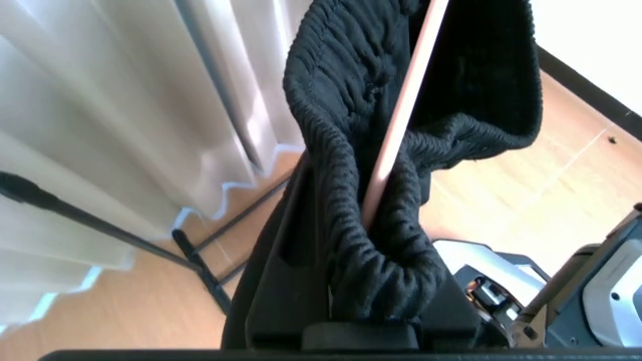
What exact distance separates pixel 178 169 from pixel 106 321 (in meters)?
0.688

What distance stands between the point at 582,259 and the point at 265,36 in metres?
0.789

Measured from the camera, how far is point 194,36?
0.706 meters

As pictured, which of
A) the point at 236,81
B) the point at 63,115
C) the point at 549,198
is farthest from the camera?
the point at 549,198

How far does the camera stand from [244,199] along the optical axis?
135.6 centimetres

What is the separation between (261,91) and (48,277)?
916 millimetres

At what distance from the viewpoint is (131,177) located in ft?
3.094

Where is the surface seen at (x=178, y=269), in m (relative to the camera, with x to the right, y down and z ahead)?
(-0.545, 0.343, 1.253)

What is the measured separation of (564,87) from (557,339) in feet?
5.333

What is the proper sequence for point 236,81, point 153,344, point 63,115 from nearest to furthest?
point 63,115
point 236,81
point 153,344

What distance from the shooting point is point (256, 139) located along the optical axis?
1142 millimetres

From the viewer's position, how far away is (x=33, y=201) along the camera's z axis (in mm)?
472

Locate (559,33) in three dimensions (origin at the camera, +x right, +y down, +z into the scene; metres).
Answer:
(1.058, -0.648, 1.426)

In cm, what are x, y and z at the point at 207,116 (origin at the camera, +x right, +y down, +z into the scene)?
(-31.8, -18.1, 92.6)

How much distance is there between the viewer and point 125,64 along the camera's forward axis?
684 mm

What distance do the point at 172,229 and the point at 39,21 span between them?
903 millimetres

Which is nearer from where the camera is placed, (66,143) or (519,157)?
(66,143)

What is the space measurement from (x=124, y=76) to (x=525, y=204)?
4.740 ft

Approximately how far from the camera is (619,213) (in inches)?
51.19

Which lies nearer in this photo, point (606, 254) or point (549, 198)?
point (606, 254)

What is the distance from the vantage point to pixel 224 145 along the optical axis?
1.072 meters

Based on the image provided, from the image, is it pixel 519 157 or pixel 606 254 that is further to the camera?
pixel 519 157

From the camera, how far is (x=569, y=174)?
1370mm
